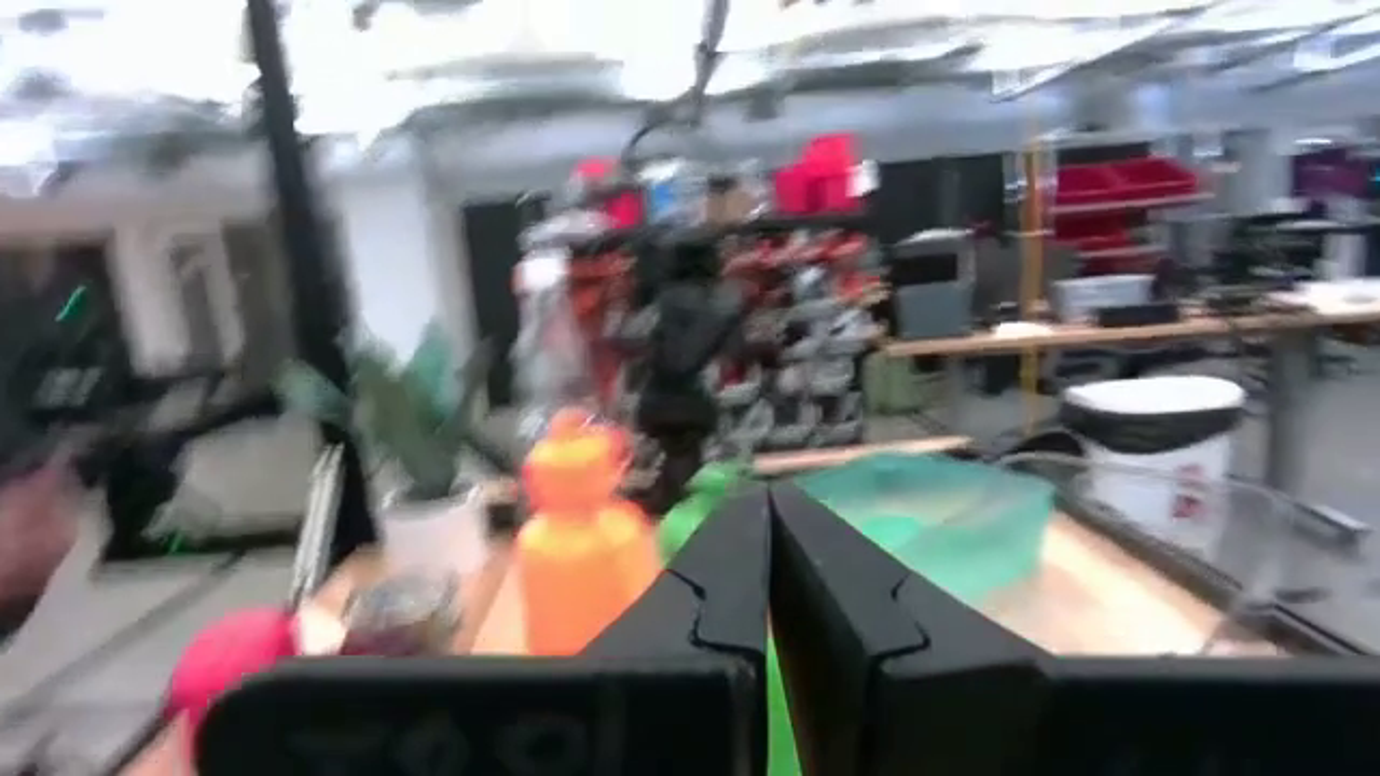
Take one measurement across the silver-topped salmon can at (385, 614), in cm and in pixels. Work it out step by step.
Actual size ≈ 8.4 cm
Edges: (345, 613), (459, 617)
Size in pixels = √((459 − 345)² + (617 − 613)²) = 114 px
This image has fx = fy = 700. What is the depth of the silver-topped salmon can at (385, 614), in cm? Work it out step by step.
Distance from the camera = focal length × actual size ÷ size in pixels = 700 × 8.4 ÷ 114 = 51.6 cm
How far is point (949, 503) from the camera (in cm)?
65.1
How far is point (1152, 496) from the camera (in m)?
2.021
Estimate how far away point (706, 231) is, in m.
0.630
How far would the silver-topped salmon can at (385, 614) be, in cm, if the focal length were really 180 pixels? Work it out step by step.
Distance from the camera = focal length × actual size ÷ size in pixels = 180 × 8.4 ÷ 114 = 13.3 cm
